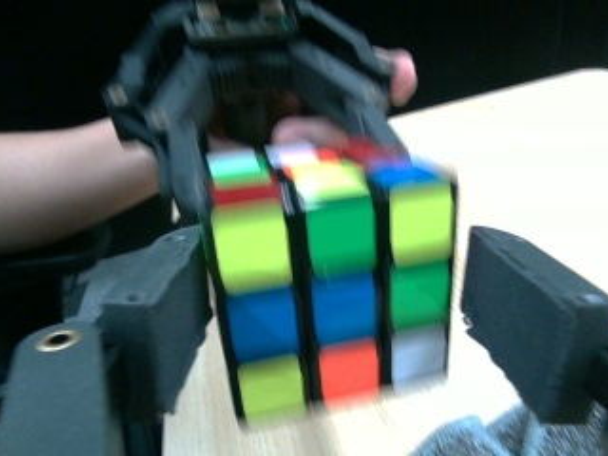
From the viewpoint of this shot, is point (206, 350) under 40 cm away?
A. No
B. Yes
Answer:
B.
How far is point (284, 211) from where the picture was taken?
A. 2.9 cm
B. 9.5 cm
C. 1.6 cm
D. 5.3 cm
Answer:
B.
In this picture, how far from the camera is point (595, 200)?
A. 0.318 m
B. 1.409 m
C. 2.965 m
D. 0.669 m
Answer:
A.
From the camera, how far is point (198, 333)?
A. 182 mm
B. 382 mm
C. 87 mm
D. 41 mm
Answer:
C.
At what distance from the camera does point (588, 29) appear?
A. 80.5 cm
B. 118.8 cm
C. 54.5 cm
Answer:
B.
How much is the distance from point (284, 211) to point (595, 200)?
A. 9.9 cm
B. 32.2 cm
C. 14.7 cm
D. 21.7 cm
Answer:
B.
